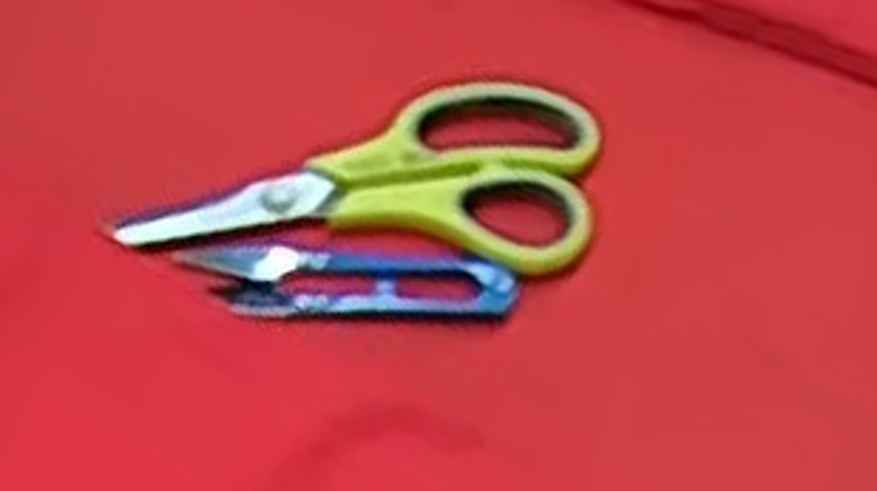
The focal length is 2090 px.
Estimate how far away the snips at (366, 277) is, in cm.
65.1
